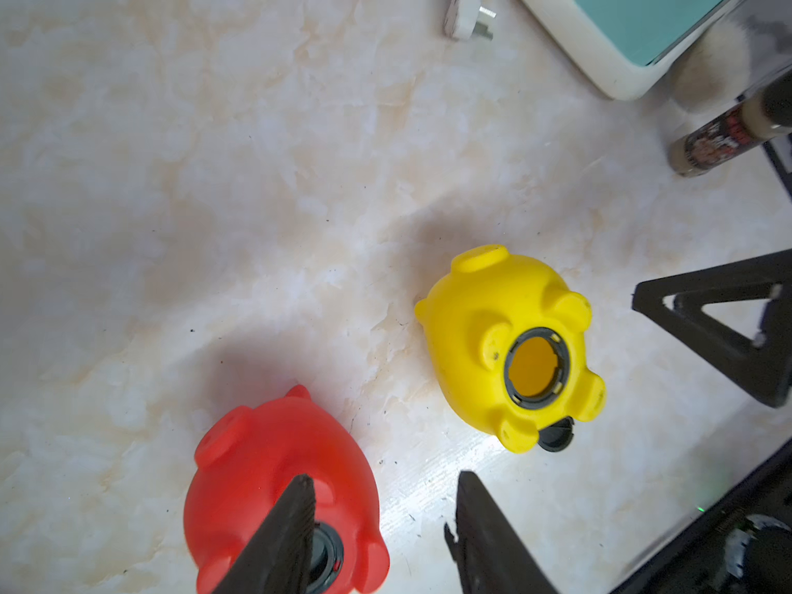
(1) Which would survive longer if the image were gradually cropped from the right: the red piggy bank at (x=278, y=441) or the yellow piggy bank at (x=503, y=318)?
Solution: the red piggy bank
(2) Which side of the red piggy bank at (x=278, y=441), right or left as the camera sees it, would you poke so that it slides closer to the yellow piggy bank at (x=503, y=318)?
Solution: left
